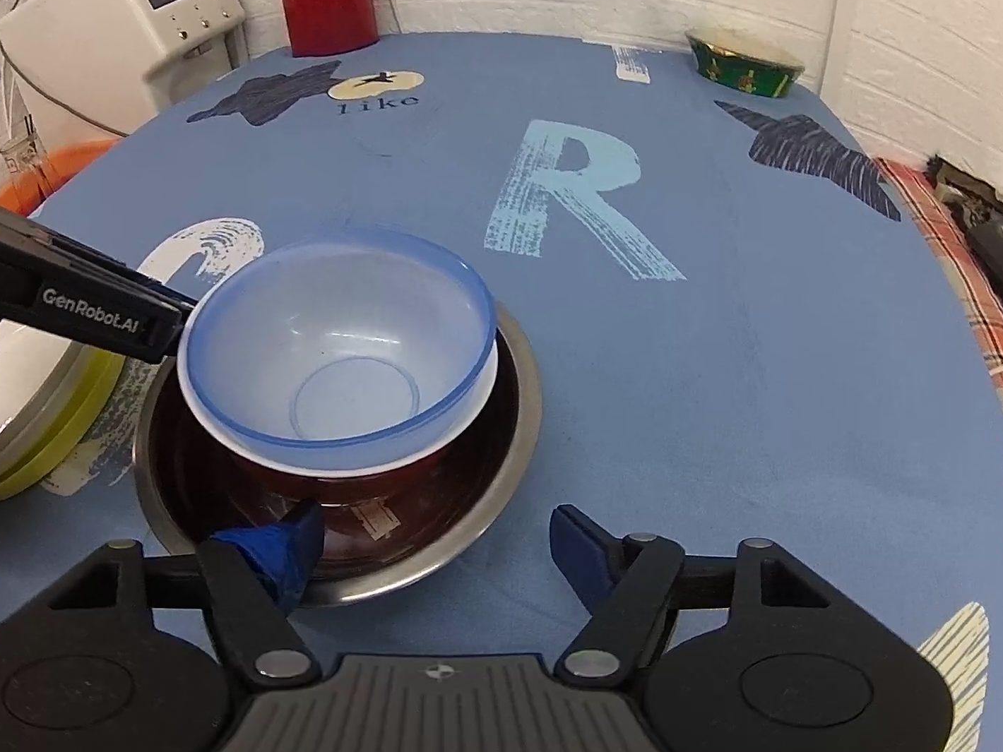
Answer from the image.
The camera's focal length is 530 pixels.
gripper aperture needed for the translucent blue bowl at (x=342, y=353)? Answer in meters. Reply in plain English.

From the image, the width of the translucent blue bowl at (x=342, y=353) is estimated at 0.089 meters.

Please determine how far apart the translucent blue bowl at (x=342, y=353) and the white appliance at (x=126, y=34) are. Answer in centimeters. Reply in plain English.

The real-world distance between the translucent blue bowl at (x=342, y=353) and the white appliance at (x=126, y=34) is approximately 78.3 centimeters.

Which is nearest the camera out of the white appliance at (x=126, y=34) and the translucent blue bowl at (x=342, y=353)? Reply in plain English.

Between the white appliance at (x=126, y=34) and the translucent blue bowl at (x=342, y=353), the one more in the foreground is the translucent blue bowl.

